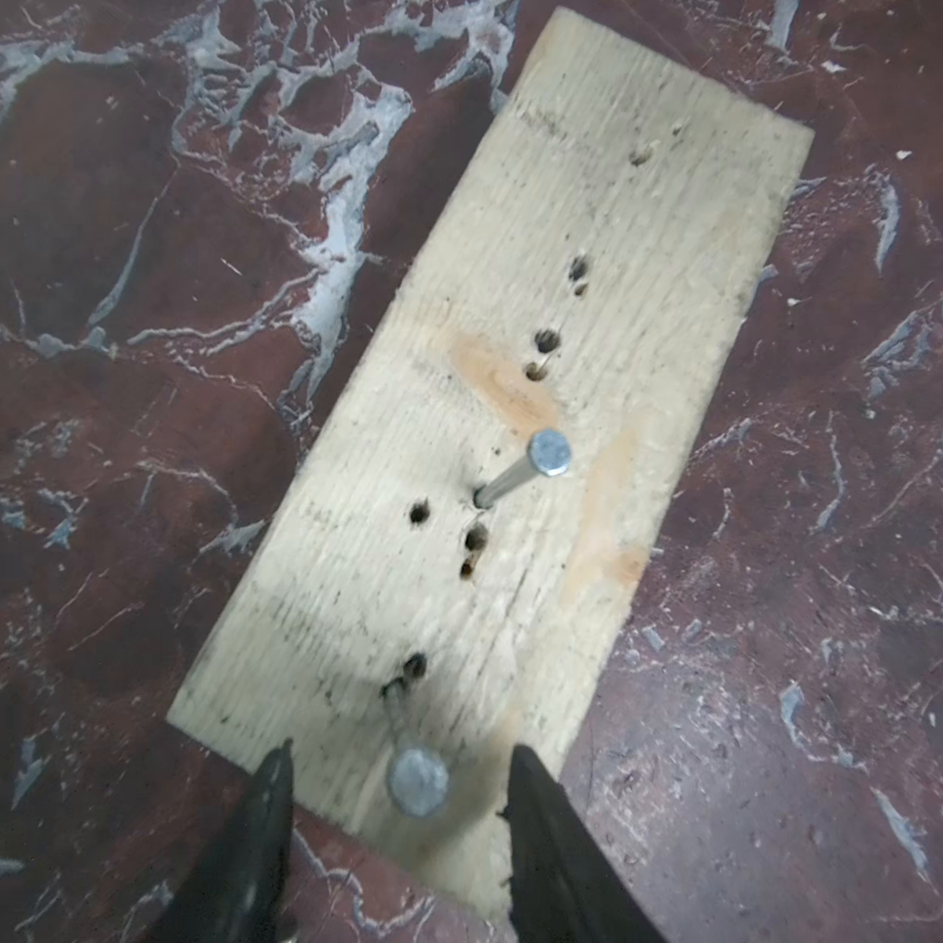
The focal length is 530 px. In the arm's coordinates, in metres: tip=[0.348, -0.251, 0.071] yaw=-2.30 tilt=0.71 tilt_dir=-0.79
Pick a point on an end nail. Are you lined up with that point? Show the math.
End nail: pixel (418, 783)
Going straight down, the gripper lands at: (399, 768)
Offset right in the image ≈ 0.001 m
Offset up in the image ≈ 0.005 m, ignoring height (the point only appears below the landing spot because of the viewpoint)
Image right, in the arm's axes = (cos(yaw), sin(yaw)) = (cos(-2.30), sin(-2.30)) = (-0.666, -0.746)
Image up, in the arm's axes = (-sin(yaw), cos(yaw)) = (0.746, -0.666)
Move = offset right · image right + offset up · image up = 0.001 · (-0.666, -0.746) + 0.005 · (0.746, -0.666) = (0.003, -0.004) m
New position = tip + move = (0.348, -0.251) + (0.003, -0.004) = (0.351, -0.255) m
Distance to move = √(0.003² + (-0.004)²) = 0.005 m
Lined up (within 0.02 m)? 0.005 < 0.02, so yes
